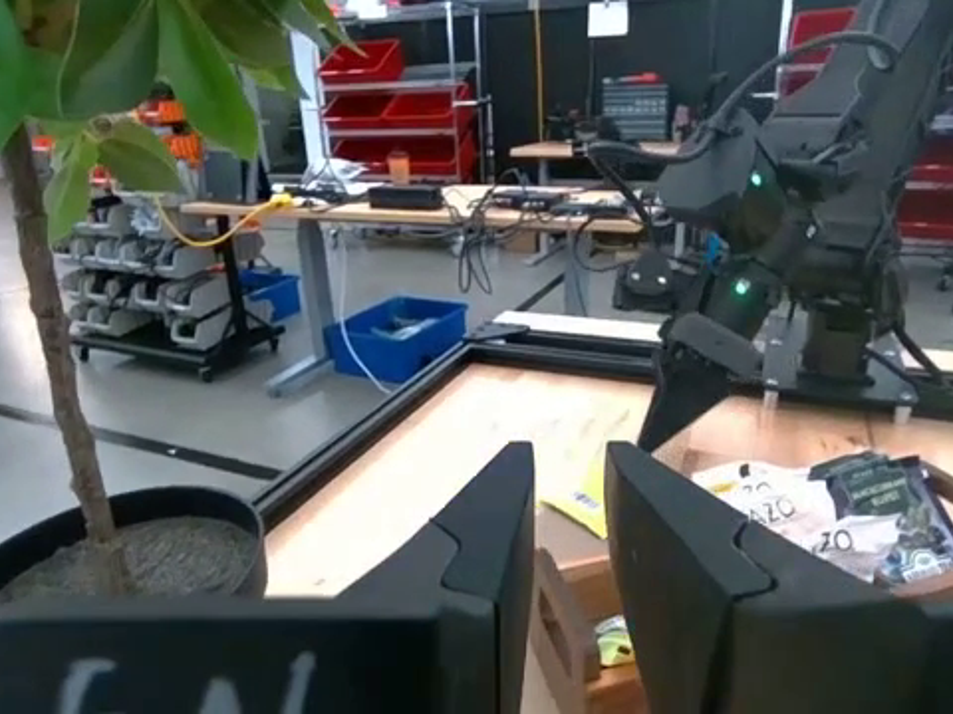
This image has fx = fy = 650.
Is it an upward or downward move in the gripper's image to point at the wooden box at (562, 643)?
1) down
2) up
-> 1)
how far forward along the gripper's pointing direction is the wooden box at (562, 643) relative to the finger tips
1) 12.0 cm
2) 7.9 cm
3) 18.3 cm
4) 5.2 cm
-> 1)
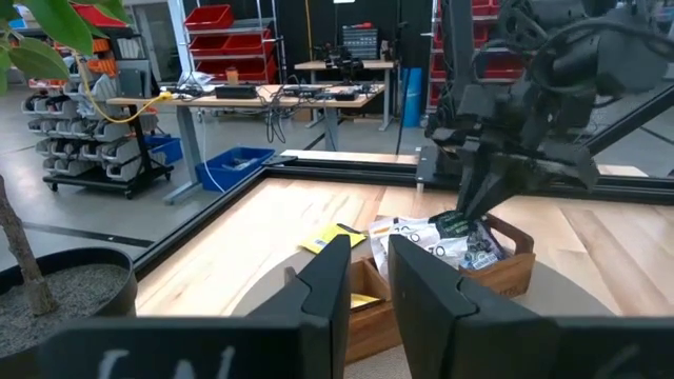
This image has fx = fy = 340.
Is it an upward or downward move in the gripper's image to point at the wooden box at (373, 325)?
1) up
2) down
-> 2)
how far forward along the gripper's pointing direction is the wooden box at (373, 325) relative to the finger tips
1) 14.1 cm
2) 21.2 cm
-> 1)
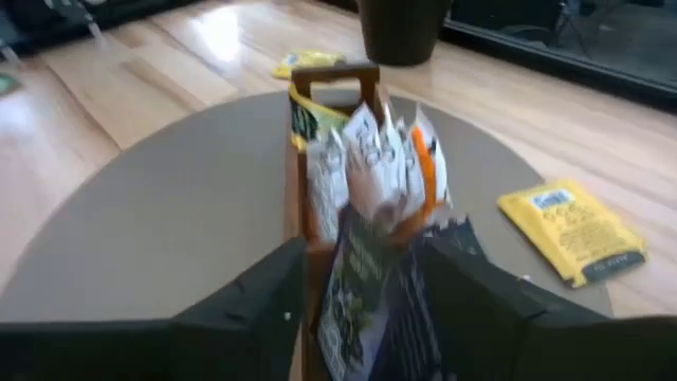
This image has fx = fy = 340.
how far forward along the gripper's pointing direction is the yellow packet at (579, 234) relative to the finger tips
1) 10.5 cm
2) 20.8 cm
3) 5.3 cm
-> 1)
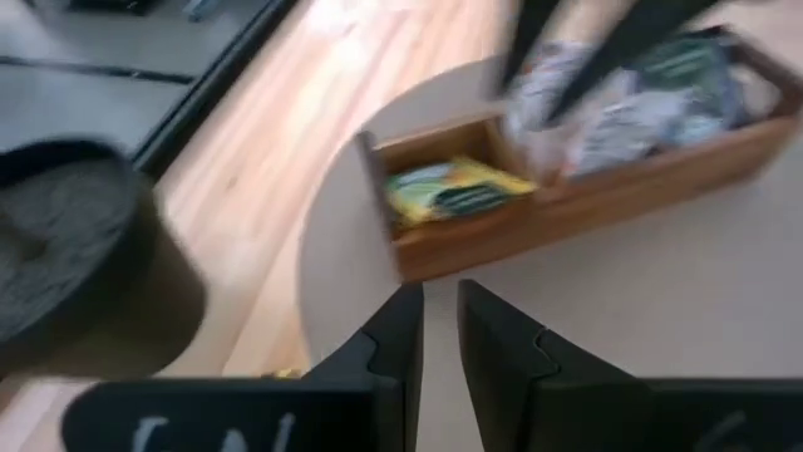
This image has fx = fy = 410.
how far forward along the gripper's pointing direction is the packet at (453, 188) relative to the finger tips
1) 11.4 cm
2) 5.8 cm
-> 1)
